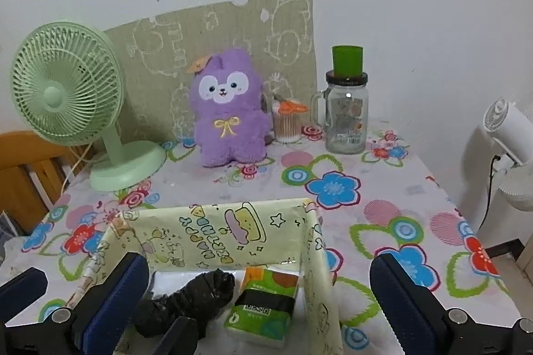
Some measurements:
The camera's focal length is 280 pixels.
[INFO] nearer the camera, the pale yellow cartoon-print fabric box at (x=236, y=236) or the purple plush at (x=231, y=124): the pale yellow cartoon-print fabric box
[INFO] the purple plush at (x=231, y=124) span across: 11.8 centimeters
